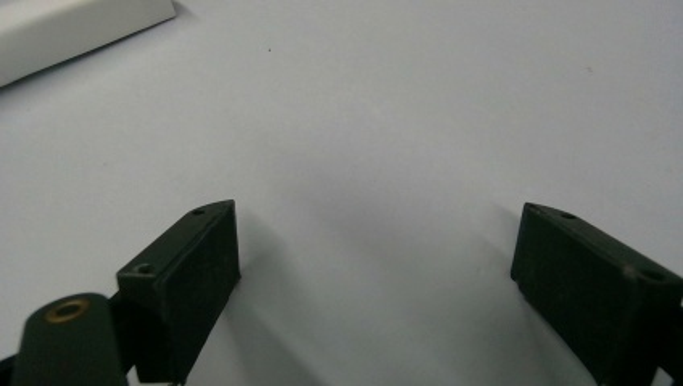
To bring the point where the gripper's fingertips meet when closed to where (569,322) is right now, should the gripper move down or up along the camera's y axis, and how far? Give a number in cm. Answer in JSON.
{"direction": "down", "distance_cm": 1.8}

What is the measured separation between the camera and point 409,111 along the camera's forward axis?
12.8 centimetres

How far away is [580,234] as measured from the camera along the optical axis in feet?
0.226

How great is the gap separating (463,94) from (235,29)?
10.1 centimetres

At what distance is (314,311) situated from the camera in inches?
3.72

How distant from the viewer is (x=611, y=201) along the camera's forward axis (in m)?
0.108

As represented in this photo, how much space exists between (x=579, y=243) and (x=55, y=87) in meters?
0.185

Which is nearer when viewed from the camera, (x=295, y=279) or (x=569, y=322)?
(x=569, y=322)

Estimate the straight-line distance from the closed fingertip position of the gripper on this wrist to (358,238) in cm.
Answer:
1.0

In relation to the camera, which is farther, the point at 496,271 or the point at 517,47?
the point at 517,47

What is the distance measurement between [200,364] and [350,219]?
0.183 feet

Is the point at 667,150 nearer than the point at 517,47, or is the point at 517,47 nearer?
the point at 667,150

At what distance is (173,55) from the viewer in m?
0.147

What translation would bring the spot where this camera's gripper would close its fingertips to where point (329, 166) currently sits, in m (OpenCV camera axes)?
(-0.013, -0.017, 0.005)

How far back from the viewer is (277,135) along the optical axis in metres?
0.124

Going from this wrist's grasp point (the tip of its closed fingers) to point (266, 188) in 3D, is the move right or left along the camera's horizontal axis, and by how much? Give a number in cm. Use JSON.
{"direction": "left", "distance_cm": 3.3}

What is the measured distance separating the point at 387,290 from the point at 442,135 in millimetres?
58

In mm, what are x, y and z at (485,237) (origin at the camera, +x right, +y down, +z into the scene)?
(43, 13, 103)

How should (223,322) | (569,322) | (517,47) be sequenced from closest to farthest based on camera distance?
(569,322), (223,322), (517,47)

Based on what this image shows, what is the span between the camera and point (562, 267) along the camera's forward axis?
7.1 centimetres

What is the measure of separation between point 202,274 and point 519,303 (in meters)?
0.081

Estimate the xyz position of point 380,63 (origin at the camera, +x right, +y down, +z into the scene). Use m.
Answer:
(0.016, -0.053, 0.141)

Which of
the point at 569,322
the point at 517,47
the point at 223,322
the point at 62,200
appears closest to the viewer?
the point at 569,322

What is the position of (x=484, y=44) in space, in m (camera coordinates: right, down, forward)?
(0.060, -0.062, 0.145)

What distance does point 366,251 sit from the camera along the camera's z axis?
102 millimetres

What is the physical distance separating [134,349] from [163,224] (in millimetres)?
53

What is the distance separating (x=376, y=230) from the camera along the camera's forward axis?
105 millimetres
